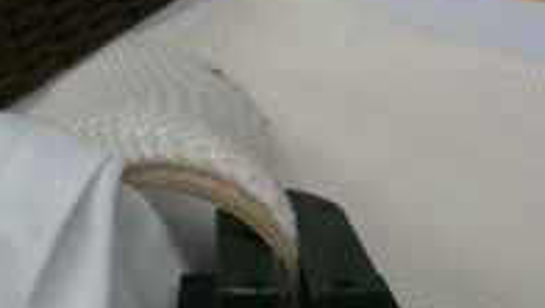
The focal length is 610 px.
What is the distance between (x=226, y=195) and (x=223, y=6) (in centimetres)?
28.5

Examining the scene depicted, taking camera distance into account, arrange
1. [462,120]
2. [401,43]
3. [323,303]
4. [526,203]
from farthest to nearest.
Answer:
[401,43] > [462,120] > [526,203] > [323,303]

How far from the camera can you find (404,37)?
1.105ft

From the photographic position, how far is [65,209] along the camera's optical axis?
0.303ft

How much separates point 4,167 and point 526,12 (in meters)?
0.340

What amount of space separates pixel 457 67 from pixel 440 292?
144mm

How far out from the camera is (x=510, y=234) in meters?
0.228

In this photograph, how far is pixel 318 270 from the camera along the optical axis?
0.271 feet

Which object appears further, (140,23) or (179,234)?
(140,23)

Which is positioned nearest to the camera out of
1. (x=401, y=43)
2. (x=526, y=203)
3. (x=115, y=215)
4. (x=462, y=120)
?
(x=115, y=215)

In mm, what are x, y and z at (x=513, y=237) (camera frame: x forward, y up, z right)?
(227, -31, 88)

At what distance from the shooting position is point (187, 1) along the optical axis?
385 mm

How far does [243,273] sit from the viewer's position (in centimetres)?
8.2

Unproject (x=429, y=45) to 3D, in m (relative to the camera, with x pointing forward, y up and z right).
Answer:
(0.330, 0.056, 0.081)

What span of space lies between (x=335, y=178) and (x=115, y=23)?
171 mm

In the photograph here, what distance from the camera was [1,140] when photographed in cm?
10.1

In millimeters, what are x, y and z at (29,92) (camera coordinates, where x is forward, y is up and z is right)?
(308, 32, -127)

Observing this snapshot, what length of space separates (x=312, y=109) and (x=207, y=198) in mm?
195

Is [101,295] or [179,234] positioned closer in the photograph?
[101,295]

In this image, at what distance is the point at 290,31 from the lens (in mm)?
341

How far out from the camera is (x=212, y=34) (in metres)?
0.341

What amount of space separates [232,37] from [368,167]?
4.85 inches
